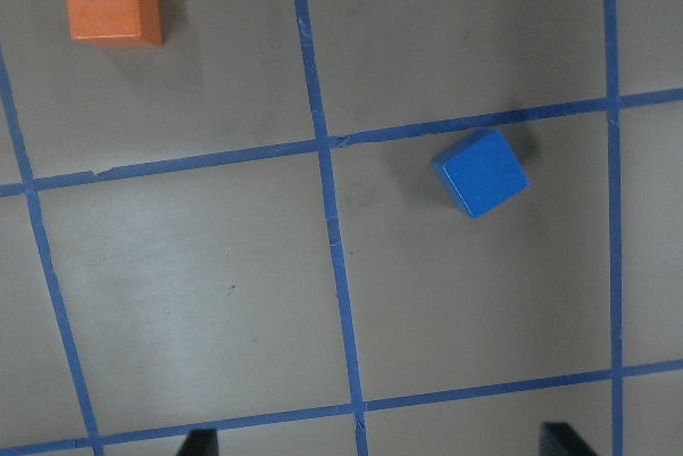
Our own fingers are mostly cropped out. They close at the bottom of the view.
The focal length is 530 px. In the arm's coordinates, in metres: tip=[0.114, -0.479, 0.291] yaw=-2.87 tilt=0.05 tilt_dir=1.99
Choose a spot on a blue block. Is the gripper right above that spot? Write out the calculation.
Blue block: pixel (482, 173)
Going straight down, the gripper lands at: (348, 259)
Gap right in the image ≈ 0.098 m
Gap up in the image ≈ 0.073 m
Image right, in the arm's axes = (cos(yaw), sin(yaw)) = (cos(-2.87), sin(-2.87)) = (-0.963, -0.268)
Image up, in the arm's axes = (-sin(yaw), cos(yaw)) = (0.268, -0.963)
Move = gap right × image right + gap up × image up = 0.098 × (-0.963, -0.268) + 0.073 × (0.268, -0.963) = (-0.075, -0.097) m
New position = tip + move = (0.114, -0.479) + (-0.075, -0.097) = (0.039, -0.576) m
Distance to move = √((-0.075)² + (-0.097)²) = 0.123 m
Lined up (within 0.02 m)? 0.123 ≥ 0.02, so no
